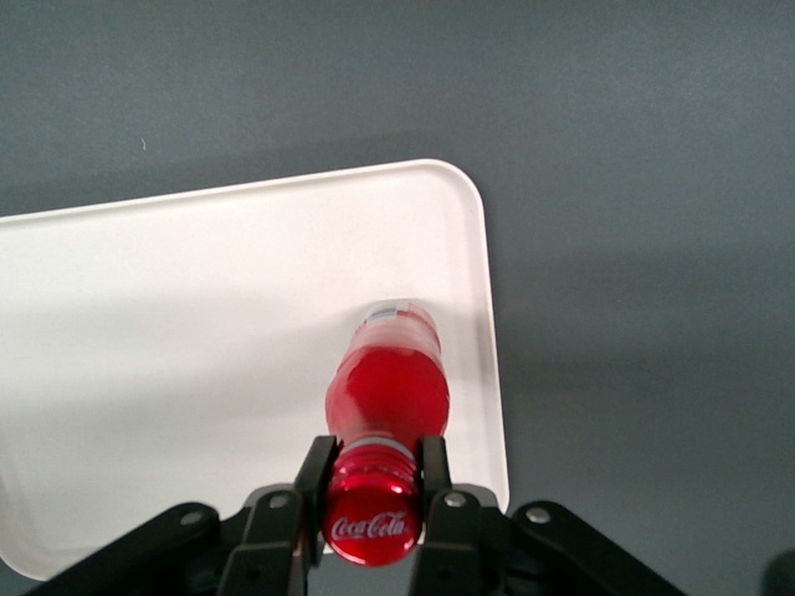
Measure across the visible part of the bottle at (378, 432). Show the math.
Actual size ≈ 3.7 cm
Edge pixels: (331, 432), (442, 434)
Size in the image = √((442 - 331)² + (434 - 432)²) = 111 px
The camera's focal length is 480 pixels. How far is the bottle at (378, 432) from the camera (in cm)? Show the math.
Depth = focal length · actual size / size in the image = 480 · 3.7 / 111 = 16.0 cm
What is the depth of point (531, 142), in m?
0.286
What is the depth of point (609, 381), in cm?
32.3
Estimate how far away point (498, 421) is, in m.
0.327
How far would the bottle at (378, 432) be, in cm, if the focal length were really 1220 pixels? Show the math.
Depth = focal length · actual size / size in the image = 1220 · 3.7 / 111 = 40.7 cm
